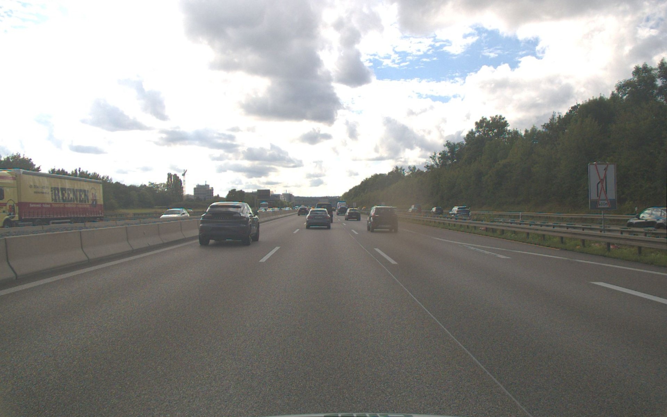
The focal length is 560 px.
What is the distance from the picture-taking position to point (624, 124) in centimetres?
5469

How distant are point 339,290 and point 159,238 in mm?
13369

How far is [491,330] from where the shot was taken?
279 inches

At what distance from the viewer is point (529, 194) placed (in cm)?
7383

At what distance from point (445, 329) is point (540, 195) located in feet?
214

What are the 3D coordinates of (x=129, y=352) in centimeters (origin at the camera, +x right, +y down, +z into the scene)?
(-216, 145, 579)

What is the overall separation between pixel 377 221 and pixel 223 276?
2307 cm

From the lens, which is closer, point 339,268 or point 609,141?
point 339,268

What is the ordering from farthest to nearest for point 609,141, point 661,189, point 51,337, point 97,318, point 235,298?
point 609,141 → point 661,189 → point 235,298 → point 97,318 → point 51,337

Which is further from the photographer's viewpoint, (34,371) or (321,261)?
(321,261)

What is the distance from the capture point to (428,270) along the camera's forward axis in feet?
45.5

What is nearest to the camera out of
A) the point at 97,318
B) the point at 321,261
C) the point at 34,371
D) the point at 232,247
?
the point at 34,371

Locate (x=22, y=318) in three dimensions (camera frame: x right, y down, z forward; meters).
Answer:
(-4.25, 1.45, 7.52)

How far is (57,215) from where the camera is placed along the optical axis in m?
40.0

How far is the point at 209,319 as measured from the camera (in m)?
7.55

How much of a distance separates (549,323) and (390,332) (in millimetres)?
2256

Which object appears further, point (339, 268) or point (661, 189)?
point (661, 189)

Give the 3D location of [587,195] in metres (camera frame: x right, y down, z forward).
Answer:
(11.26, -0.40, 25.41)

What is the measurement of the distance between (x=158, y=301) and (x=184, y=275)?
3480 millimetres

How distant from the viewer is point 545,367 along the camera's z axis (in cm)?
539

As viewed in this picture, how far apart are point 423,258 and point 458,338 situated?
10.8 m

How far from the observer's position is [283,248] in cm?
2074

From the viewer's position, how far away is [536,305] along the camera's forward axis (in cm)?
902
